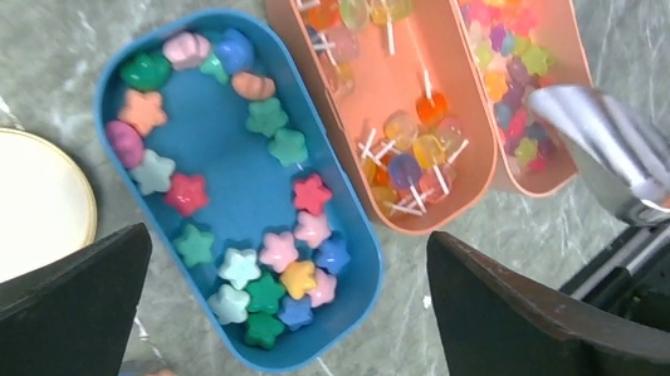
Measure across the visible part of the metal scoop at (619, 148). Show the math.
True span ≈ 4.8 cm
Edge pixels: (590, 187), (644, 118)
Span in the image = sqrt((644 - 590)^2 + (187 - 118)^2) = 88 px
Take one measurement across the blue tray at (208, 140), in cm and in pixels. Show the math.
True span ≈ 10.4 cm
Edge pixels: (162, 237), (326, 136)
Span in the image = sqrt((326 - 162)^2 + (237 - 136)^2) = 193 px
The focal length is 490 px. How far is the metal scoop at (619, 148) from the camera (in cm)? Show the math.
Depth = focal length * true span / span in the image = 490 * 4.8 / 88 = 26.7 cm
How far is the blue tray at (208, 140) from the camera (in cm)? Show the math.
Depth = focal length * true span / span in the image = 490 * 10.4 / 193 = 26.4 cm
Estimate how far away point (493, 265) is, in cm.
11.2
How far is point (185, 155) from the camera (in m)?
0.270
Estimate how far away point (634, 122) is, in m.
0.280
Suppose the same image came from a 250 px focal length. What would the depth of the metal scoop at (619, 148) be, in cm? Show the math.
Depth = focal length * true span / span in the image = 250 * 4.8 / 88 = 13.6 cm
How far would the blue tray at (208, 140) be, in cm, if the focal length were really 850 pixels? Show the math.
Depth = focal length * true span / span in the image = 850 * 10.4 / 193 = 45.8 cm
